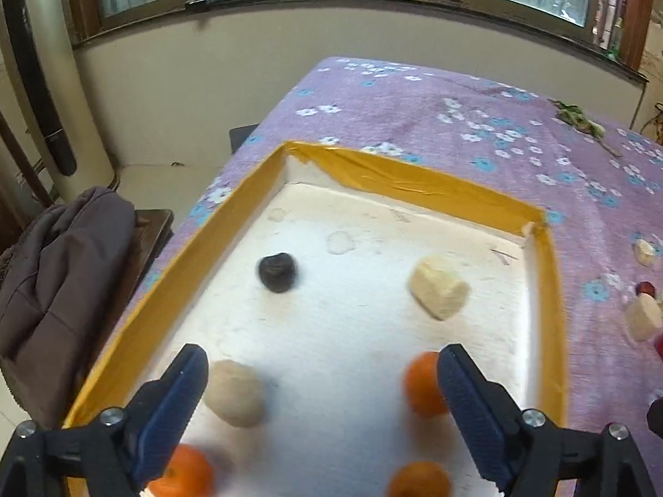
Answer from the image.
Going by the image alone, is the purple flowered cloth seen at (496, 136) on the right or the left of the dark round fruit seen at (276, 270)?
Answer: right
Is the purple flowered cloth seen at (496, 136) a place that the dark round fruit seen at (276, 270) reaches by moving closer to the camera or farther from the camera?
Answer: farther
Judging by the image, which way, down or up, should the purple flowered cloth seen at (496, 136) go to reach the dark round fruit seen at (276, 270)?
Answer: down
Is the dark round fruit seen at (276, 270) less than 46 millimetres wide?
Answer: Yes
